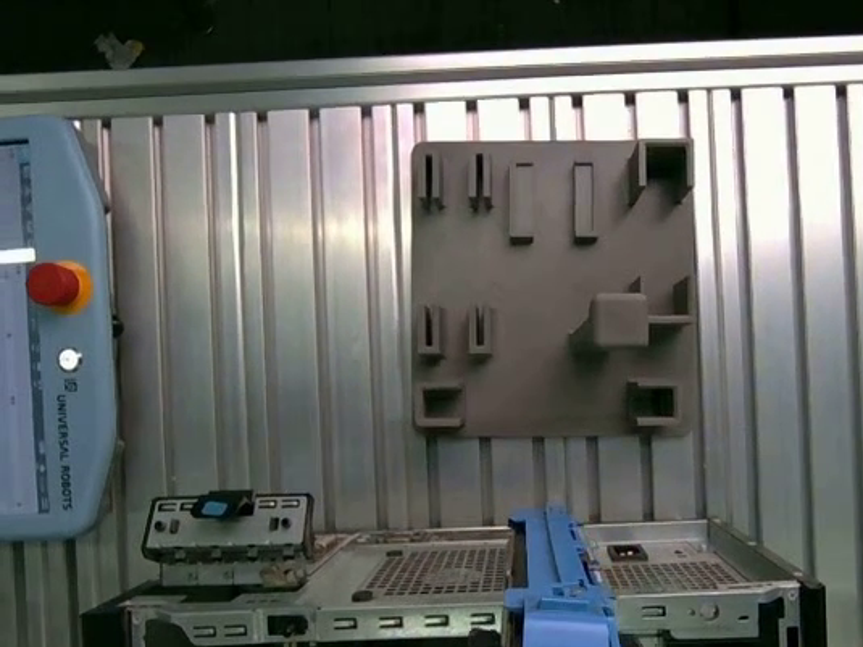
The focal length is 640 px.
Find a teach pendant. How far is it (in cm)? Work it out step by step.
Location: (50, 321)
Edge pixels: (58, 120), (58, 538)
Size in the image = 538 − 120 = 418 px
Actual size ≈ 28.9 cm
Distance = focal length × actual size ÷ size in the image = 640 × 28.9 ÷ 418 = 44.2 cm
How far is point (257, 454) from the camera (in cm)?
47.5
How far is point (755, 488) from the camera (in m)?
0.476
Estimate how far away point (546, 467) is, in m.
0.475
